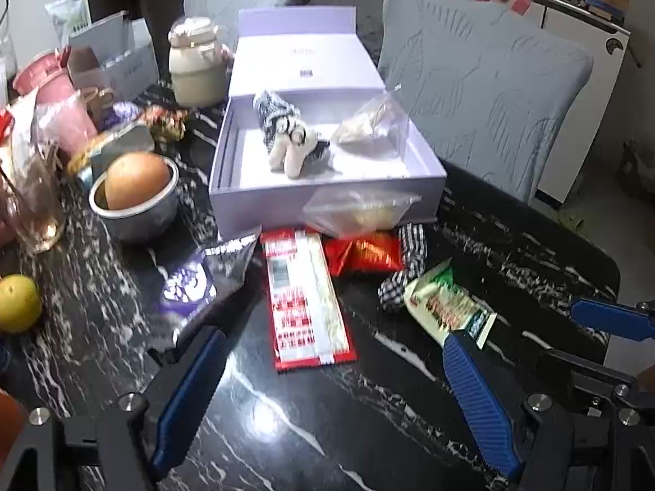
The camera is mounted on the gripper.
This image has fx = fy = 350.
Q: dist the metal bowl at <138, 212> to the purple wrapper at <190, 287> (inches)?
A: 3.9in
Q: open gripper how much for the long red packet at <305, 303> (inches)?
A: 2.1in
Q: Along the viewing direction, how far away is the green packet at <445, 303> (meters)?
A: 0.257m
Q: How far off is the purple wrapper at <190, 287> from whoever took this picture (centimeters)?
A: 24.0cm
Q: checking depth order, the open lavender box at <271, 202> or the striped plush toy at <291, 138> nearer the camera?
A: the open lavender box
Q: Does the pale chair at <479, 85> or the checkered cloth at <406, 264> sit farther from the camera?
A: the pale chair
